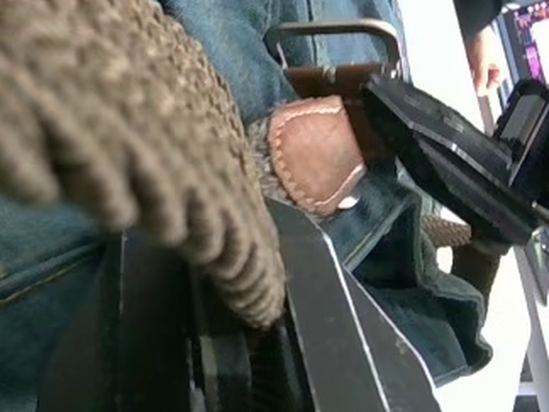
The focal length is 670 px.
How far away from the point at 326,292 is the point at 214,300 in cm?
1.1

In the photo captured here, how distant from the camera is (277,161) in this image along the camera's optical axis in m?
0.18

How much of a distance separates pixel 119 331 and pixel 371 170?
147mm

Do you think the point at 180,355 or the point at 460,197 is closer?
the point at 180,355

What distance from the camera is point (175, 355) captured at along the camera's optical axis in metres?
0.06

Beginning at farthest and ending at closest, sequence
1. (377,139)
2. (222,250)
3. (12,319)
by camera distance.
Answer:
(377,139) → (12,319) → (222,250)

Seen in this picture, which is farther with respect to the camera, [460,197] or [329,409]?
[460,197]

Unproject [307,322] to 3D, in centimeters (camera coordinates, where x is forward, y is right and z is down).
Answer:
(6.6, 0.3, 1.1)

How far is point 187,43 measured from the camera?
6.5cm

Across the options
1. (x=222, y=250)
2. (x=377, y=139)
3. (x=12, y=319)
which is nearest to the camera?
(x=222, y=250)

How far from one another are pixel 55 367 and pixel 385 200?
0.16 m

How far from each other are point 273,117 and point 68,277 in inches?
3.50

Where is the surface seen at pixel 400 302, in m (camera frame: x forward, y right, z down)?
(0.226, 0.040, 0.031)

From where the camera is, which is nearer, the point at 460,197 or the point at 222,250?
the point at 222,250

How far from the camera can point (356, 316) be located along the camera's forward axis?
0.07 m

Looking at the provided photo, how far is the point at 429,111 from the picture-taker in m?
0.19

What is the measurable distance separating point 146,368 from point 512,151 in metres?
0.17

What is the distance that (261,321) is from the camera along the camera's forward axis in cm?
6.6

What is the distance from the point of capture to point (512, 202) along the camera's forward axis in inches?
8.14

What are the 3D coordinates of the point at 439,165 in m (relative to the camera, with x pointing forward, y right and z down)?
(0.197, 0.046, -0.012)

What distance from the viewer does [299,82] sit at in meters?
0.20

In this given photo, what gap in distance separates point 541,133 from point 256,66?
0.09 meters

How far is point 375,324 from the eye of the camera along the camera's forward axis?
70 mm
